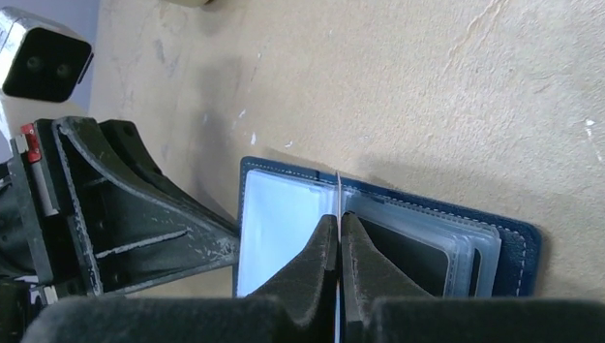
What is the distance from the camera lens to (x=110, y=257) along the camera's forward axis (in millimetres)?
235

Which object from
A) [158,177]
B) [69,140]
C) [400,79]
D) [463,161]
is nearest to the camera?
[463,161]

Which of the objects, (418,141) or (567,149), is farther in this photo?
(418,141)

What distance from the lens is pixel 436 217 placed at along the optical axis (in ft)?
0.44

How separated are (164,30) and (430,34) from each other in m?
0.30

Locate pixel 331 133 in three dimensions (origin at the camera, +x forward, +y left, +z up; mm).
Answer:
(191, -14, 17)

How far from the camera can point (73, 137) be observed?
0.762ft

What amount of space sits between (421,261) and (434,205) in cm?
2.0

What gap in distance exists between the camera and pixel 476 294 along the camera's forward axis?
120 millimetres

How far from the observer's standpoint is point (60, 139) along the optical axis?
0.23m

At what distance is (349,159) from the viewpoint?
0.18 meters

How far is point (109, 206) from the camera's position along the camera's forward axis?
0.24m

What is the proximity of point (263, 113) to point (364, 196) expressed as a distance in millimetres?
99

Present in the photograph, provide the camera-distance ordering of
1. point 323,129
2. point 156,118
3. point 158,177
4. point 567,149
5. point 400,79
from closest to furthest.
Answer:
point 567,149, point 400,79, point 323,129, point 158,177, point 156,118

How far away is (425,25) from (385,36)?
20 millimetres

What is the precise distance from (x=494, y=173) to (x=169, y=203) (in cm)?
16.8

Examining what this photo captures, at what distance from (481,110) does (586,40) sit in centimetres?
3.5

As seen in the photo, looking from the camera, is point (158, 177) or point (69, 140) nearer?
point (69, 140)

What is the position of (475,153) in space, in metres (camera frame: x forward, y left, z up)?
(0.131, -0.056, 0.006)

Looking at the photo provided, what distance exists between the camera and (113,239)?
24.0cm

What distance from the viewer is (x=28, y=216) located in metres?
0.23

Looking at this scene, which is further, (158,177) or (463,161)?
(158,177)

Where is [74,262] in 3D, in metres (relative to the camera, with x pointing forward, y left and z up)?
(0.234, 0.121, -0.048)
